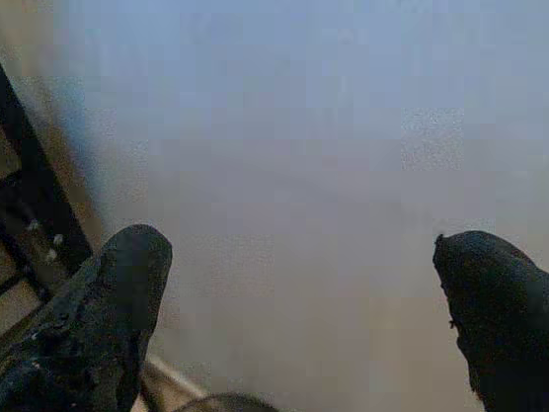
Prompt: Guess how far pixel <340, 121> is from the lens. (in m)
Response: 0.237

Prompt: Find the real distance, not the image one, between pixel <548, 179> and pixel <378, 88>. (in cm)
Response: 9.4

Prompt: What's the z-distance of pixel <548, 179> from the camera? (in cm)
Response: 19.2

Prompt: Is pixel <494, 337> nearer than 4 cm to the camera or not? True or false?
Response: false

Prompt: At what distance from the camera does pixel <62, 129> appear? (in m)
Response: 0.447

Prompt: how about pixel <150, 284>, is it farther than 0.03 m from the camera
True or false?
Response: true

